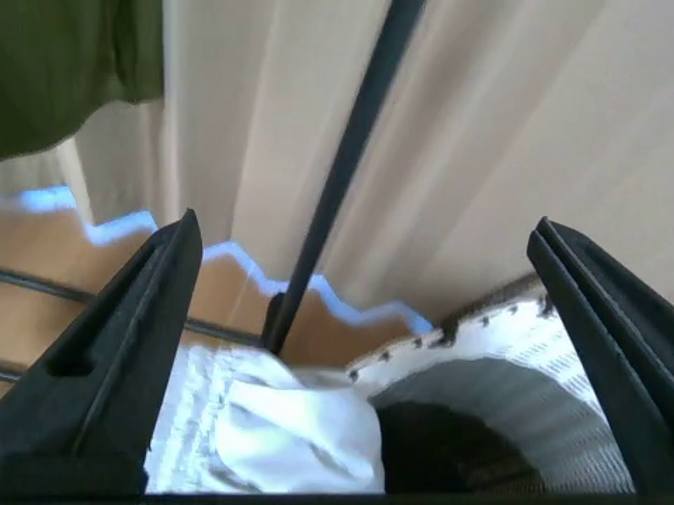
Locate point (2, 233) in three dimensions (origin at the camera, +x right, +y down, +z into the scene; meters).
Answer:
(-0.599, -0.034, 0.803)

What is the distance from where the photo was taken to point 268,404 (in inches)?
12.11

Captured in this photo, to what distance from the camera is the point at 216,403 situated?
0.983 feet

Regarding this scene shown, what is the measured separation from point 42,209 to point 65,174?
11.4cm

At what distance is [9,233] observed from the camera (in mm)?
807

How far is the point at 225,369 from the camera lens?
11.94 inches

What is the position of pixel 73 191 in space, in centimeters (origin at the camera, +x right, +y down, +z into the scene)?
(-47.0, -10.9, 80.6)

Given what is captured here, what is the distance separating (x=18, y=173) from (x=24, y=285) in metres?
0.199

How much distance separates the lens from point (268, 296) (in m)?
0.882

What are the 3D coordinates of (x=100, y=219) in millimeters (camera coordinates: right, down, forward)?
(-441, -61, 843)

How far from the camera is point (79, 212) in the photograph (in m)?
0.839

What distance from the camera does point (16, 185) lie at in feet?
2.669

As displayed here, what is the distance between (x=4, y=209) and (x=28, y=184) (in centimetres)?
7.5

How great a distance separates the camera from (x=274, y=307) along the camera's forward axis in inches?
33.53

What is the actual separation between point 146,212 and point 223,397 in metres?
0.661

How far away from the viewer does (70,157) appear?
2.449ft
